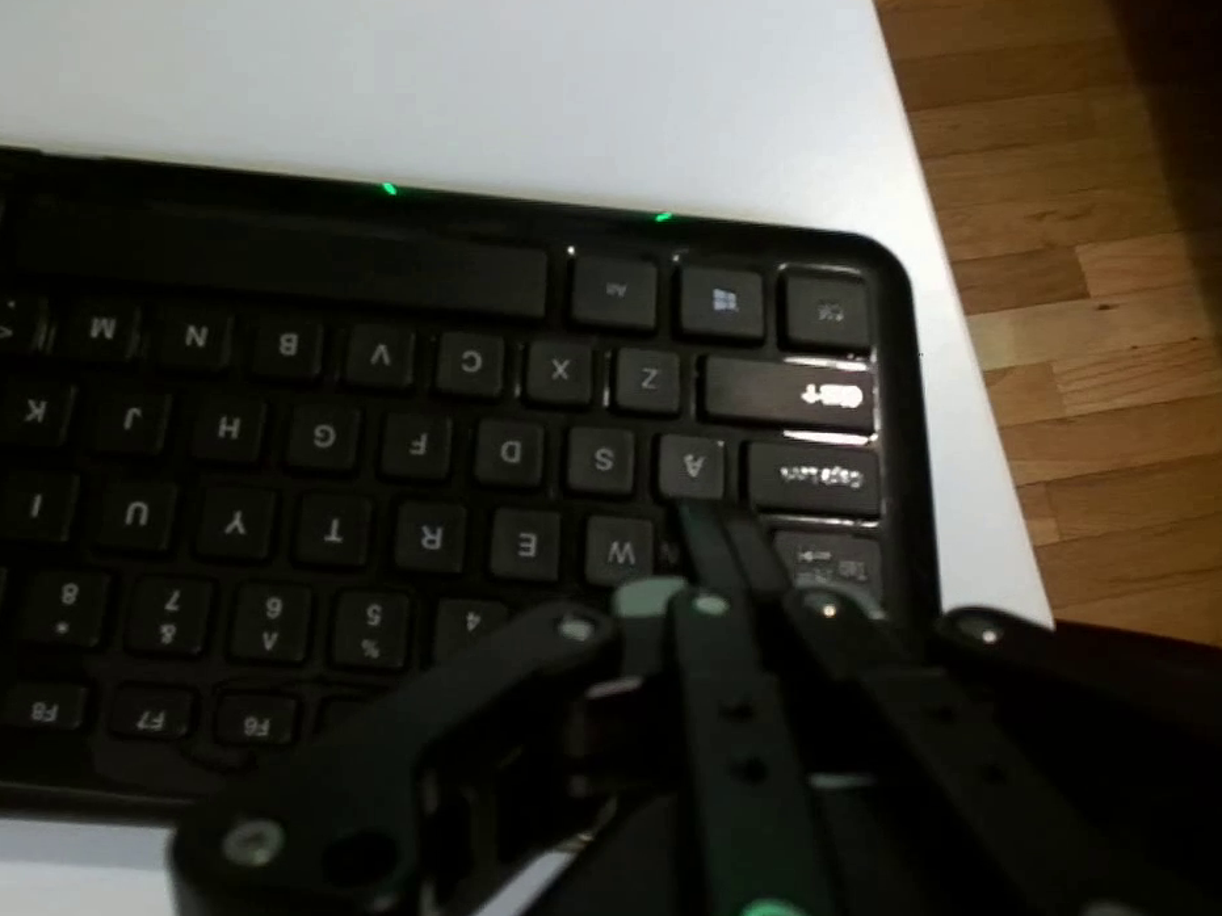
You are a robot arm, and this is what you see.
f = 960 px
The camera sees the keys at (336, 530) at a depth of 7 inches.
